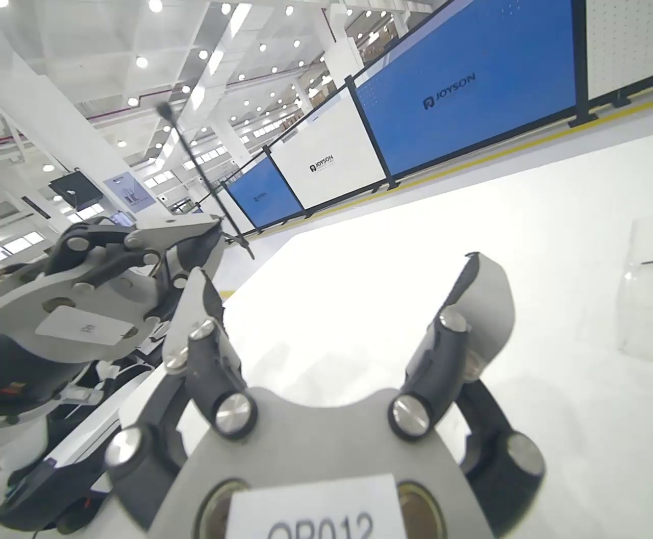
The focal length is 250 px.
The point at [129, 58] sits 16 ft from the camera.
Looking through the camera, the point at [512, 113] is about 6 ft away.
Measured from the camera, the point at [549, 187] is 1 ft away.
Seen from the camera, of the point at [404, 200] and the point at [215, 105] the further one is the point at [215, 105].
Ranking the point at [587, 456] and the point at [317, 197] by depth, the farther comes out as the point at [317, 197].
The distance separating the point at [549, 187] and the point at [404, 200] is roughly 6 ft.
